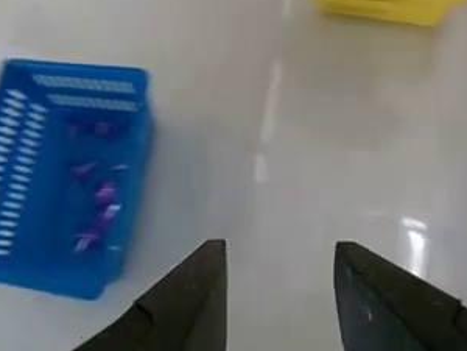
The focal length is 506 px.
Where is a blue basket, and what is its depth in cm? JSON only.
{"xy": [53, 178], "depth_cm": 38.7}
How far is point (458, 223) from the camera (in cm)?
33.8
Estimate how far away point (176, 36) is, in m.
0.408
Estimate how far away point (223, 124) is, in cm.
38.2
